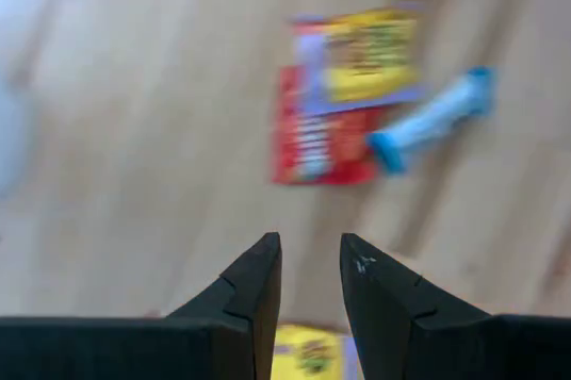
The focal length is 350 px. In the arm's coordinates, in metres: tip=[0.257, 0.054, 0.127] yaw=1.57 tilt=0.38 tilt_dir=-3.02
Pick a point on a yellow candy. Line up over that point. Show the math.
Yellow candy: at (306, 353)
Going straight down, the gripper lands at: (306, 222)
Error right in the image: about -0.001 m
Error up in the image: about -0.093 m
Image right, in the arm's axes = (cos(yaw), sin(yaw)) = (cos(1.57), sin(1.57)) = (0.001, 1.000)
Image up, in the arm's axes = (-sin(yaw), cos(yaw)) = (-1.000, 0.001)
Move = error right * image right + error up * image up = -0.001 * (0.001, 1.000) + (-0.093) * (-1.000, 0.001) = (0.093, -0.001) m
New position = tip + move = (0.257, 0.054) + (0.093, -0.001) = (0.350, 0.053) m
Length of the move = sqrt(0.093^2 + (-0.001)^2) = 0.093 m
Lined up before moving (within 0.02 m)? 0.093 >= 0.02, so no
